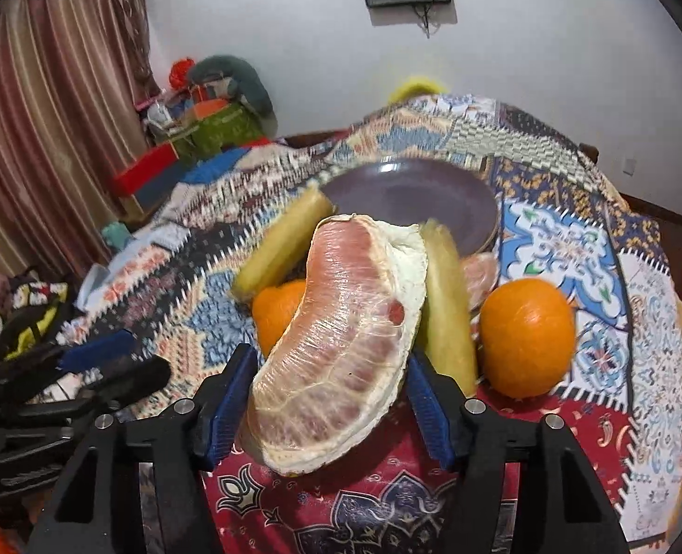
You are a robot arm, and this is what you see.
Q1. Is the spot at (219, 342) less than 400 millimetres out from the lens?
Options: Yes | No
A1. Yes

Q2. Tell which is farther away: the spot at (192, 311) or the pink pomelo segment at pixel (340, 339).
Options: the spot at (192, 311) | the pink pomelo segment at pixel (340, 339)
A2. the spot at (192, 311)

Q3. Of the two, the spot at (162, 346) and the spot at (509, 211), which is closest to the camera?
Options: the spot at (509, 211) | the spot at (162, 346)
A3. the spot at (162, 346)

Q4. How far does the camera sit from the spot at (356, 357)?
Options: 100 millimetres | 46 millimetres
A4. 100 millimetres

